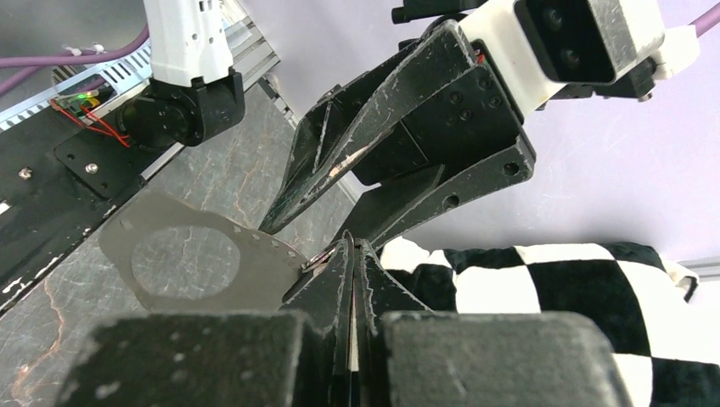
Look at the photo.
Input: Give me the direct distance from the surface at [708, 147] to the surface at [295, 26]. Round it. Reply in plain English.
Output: roughly 68 cm
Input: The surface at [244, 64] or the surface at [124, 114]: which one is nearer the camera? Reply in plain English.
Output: Closer: the surface at [124, 114]
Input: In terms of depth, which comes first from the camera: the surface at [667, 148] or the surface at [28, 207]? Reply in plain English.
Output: The surface at [28, 207] is closer to the camera.
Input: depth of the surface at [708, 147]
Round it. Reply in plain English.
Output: 55 cm, roughly.
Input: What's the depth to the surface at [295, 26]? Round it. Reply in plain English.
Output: Estimated at 63 cm.
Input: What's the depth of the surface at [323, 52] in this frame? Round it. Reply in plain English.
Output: Depth: 65 cm.
